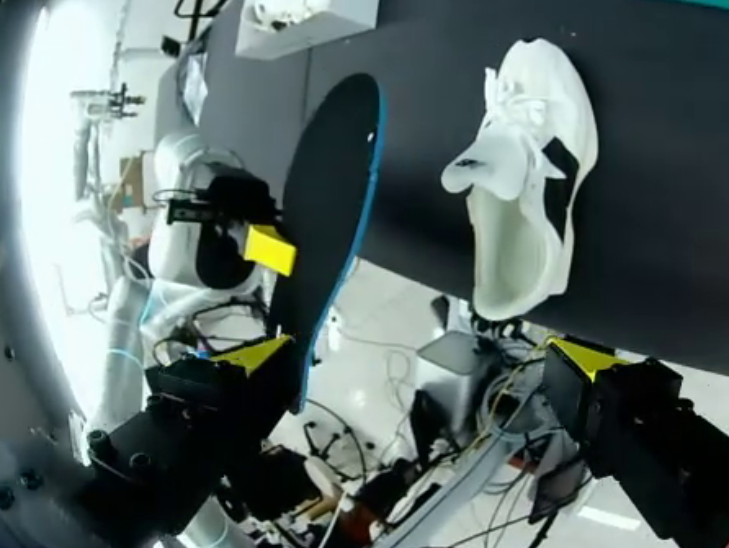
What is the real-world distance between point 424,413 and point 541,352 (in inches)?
18.31

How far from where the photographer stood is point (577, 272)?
338mm

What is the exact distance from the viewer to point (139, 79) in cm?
304.8

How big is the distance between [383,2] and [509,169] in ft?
1.361

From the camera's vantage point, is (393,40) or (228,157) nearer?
(228,157)

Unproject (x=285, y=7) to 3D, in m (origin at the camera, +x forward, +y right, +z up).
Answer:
(0.489, -0.171, 0.475)

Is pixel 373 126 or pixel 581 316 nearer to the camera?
pixel 373 126

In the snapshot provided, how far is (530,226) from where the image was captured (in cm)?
30.3

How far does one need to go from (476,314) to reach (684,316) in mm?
927

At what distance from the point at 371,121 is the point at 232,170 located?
205 mm

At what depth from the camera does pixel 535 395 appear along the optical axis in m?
1.052

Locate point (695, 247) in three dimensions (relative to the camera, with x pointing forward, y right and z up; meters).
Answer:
(0.228, 0.327, 0.011)

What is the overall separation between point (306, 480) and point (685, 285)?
2.811 metres

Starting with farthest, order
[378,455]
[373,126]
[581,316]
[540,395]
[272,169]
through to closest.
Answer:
[378,455]
[540,395]
[272,169]
[581,316]
[373,126]

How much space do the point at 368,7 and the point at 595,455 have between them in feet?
1.969

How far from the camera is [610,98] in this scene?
0.255 meters

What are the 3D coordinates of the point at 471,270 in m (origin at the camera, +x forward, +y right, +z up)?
(0.447, 0.142, 0.003)

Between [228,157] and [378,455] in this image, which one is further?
[378,455]

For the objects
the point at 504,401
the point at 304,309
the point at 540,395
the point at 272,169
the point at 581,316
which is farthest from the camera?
the point at 504,401

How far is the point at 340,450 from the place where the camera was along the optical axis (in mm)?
2578

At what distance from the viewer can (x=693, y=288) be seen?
0.781 feet

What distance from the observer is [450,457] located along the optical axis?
113.2 cm

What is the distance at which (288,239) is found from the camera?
0.246m
